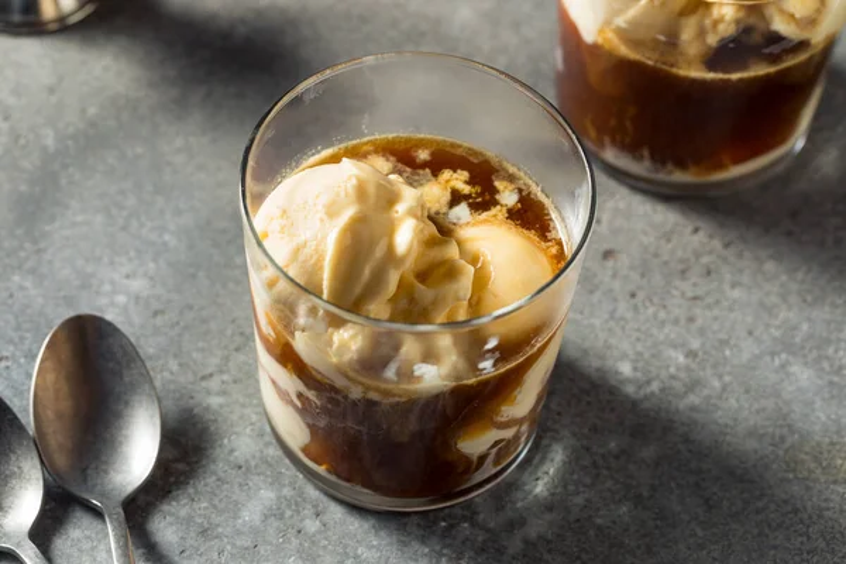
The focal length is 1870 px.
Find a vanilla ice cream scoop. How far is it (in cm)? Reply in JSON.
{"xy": [364, 244], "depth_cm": 44.3}
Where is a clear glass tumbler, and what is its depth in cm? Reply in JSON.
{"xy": [487, 353], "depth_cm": 44.0}
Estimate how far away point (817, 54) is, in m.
0.537
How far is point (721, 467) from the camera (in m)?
0.506
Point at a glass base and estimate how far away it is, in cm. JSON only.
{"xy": [395, 502], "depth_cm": 48.9}
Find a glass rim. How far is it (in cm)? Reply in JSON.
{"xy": [463, 62], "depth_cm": 48.7}
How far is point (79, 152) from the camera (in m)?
0.573
